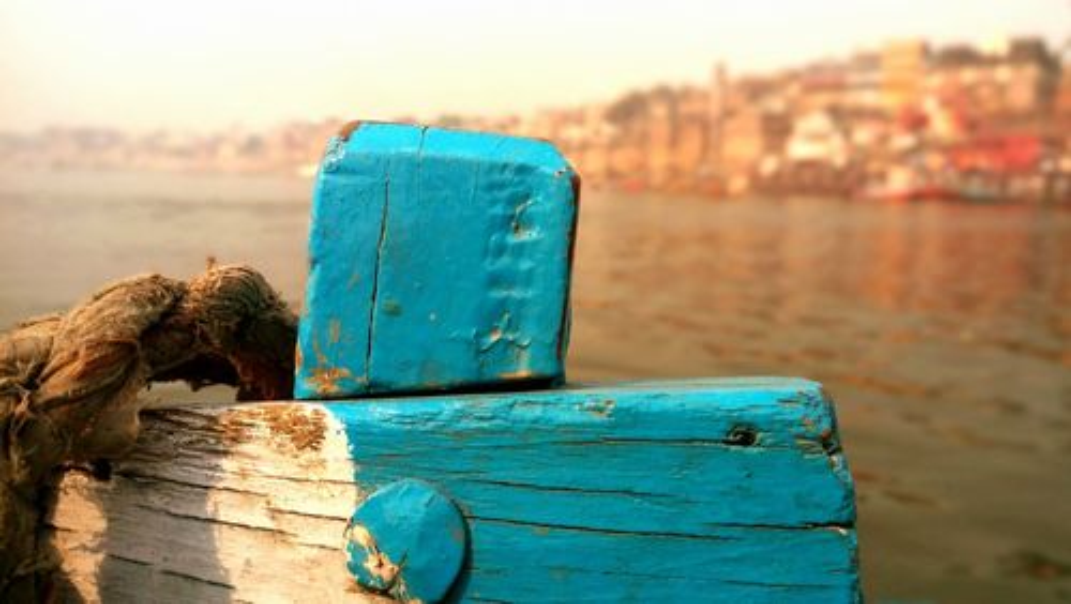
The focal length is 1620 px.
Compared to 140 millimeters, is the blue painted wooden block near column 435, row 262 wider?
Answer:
No
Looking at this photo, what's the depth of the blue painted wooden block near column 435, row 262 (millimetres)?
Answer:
470 millimeters
